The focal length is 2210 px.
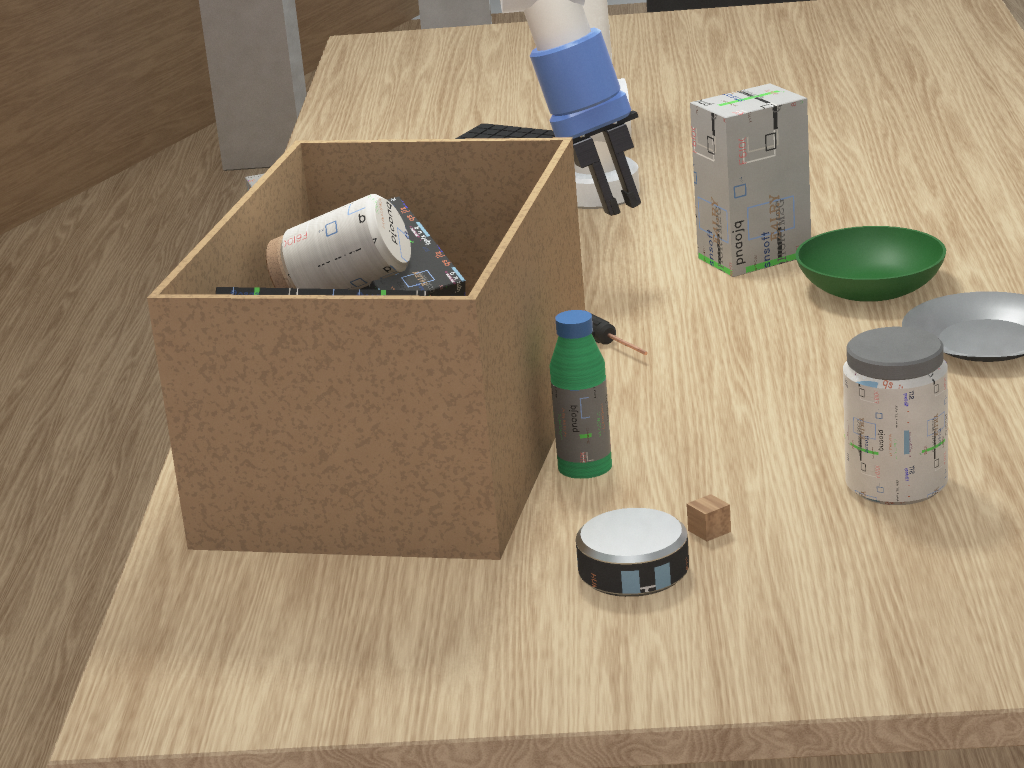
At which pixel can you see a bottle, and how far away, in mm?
[579,399], 1814 mm

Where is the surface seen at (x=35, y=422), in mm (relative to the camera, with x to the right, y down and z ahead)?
(-883, 71, 4093)

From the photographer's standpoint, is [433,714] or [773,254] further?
[773,254]

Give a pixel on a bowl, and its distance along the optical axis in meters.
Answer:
(871, 261), 2.209 meters

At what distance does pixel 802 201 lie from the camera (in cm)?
223.5

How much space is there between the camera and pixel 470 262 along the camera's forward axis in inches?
80.25

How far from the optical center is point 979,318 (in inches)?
81.49

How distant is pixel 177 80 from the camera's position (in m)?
5.589

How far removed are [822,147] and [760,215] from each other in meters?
0.391

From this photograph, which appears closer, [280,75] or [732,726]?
[732,726]

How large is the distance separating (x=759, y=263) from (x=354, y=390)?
0.672 meters

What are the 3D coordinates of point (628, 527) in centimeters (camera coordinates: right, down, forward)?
(8.9, 10.9, 168.4)

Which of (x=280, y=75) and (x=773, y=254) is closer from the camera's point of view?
(x=773, y=254)

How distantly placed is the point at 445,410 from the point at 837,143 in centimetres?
104.5

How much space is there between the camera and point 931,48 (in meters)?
2.908

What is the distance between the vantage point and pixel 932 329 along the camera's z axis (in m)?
2.047

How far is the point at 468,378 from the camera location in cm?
166.6

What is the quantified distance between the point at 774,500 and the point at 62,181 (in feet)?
12.263

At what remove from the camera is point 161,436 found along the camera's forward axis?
3.990 metres
